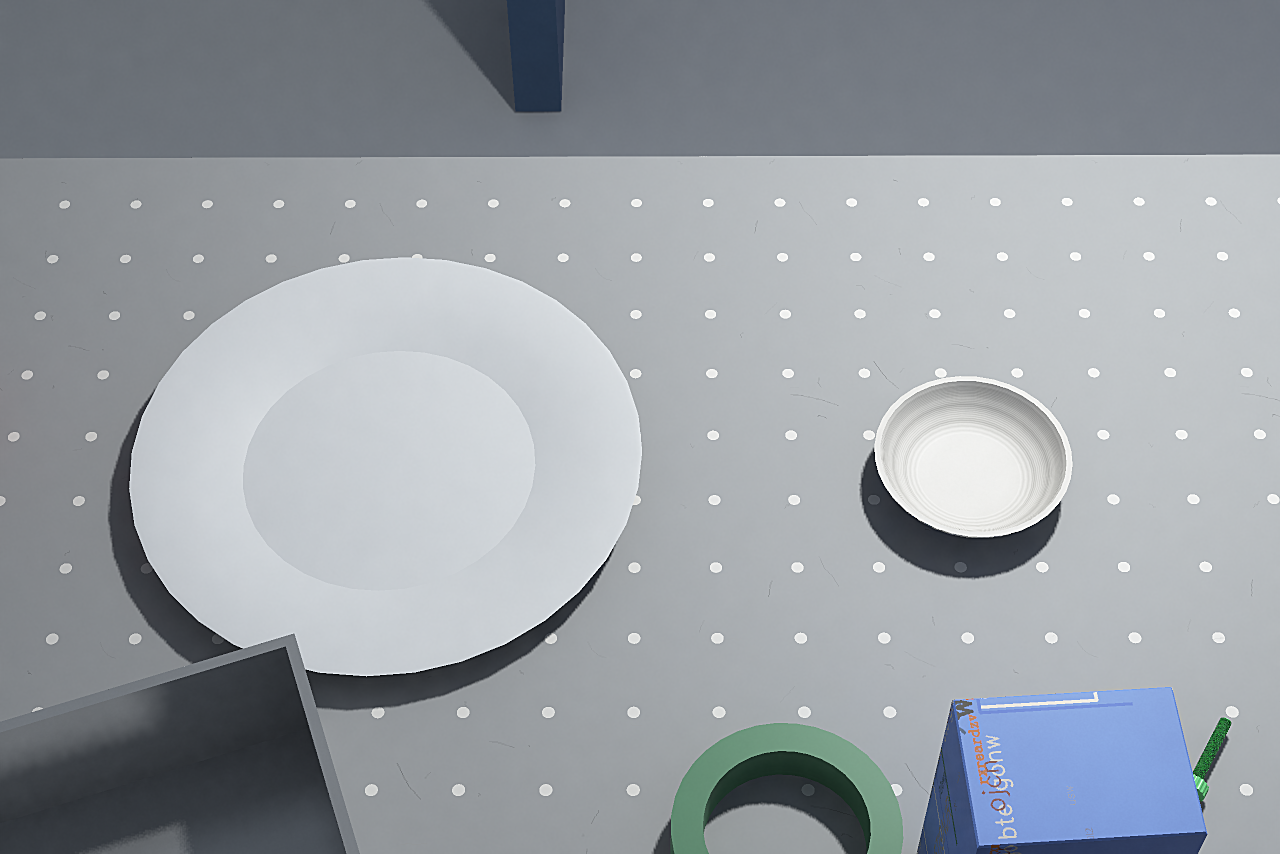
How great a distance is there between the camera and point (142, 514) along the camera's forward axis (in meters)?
1.06

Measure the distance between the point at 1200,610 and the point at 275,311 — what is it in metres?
0.51

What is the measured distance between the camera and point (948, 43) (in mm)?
2446

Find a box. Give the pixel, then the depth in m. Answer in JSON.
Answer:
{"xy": [1064, 777], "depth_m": 0.832}

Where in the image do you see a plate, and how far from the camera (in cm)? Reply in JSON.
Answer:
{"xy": [386, 465], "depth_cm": 109.7}

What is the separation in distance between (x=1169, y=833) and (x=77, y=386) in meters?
0.62

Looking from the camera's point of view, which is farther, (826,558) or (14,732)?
(826,558)

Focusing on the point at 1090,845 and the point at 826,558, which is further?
the point at 826,558

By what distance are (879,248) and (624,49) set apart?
1312mm

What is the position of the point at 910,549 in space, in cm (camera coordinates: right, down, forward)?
(13.7, 6.2, 106.8)

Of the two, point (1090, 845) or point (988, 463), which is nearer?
point (1090, 845)

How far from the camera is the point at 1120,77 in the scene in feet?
7.91

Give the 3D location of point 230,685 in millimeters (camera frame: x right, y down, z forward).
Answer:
(-186, 117, 955)

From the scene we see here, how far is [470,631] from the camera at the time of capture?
40.38 inches

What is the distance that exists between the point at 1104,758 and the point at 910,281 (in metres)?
0.40

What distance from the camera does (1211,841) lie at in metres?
0.97

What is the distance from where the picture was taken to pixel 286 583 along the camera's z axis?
1051 mm

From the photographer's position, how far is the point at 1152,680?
1023mm

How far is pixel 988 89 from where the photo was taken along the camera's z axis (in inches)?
94.57
